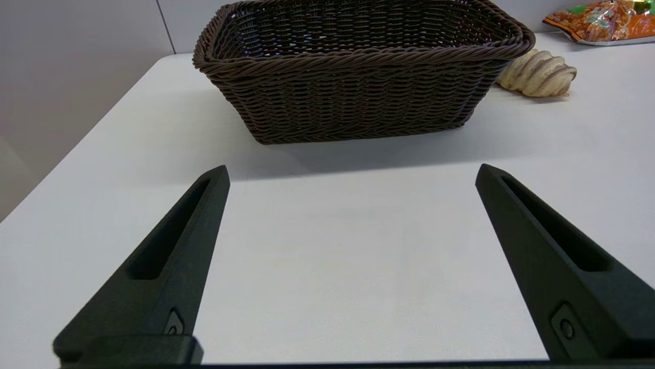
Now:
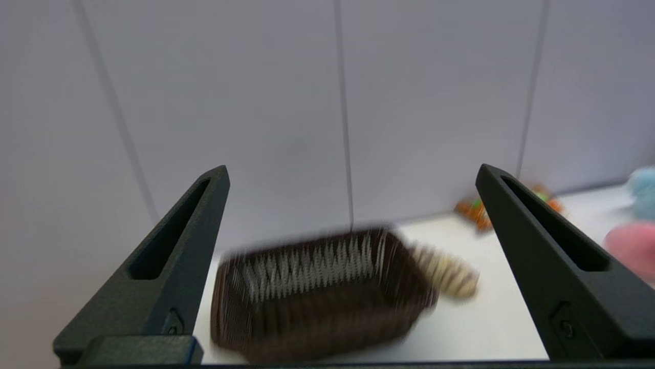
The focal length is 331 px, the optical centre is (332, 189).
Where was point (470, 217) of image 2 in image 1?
[564, 28]
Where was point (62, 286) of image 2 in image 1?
[52, 59]
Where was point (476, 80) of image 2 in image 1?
out of view
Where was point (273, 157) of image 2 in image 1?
out of view
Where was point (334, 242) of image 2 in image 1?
[380, 0]
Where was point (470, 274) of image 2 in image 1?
[566, 65]
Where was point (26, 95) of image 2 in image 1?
out of view
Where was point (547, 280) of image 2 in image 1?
on the gripper
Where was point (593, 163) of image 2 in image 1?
out of view
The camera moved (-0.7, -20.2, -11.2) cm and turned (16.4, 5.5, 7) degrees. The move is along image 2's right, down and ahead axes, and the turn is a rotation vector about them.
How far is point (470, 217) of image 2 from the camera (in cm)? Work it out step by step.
Match in image 1: (564, 28)
Lens distortion: small
With the camera's turn undone = (564, 28) rotated by (-16.4, -5.5, -7) degrees = (488, 118)
Disparity in y = 118 − 217 = -99 px
Pixels from centre = 118 − 189 = -71 px
Depth = (focal length × move down − pixels from centre × move ahead) ÷ disparity = (331 × (-20.2) − (-71) × (-11.2)) ÷ (-99) = (-6686.2 − 795.2) ÷ (-99) = -7481.4 ÷ (-99) = 75.6 cm
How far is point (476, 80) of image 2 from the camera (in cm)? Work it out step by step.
Match in image 1: out of view, so can't triangulate
Depth by eye ≈ 65.8 cm
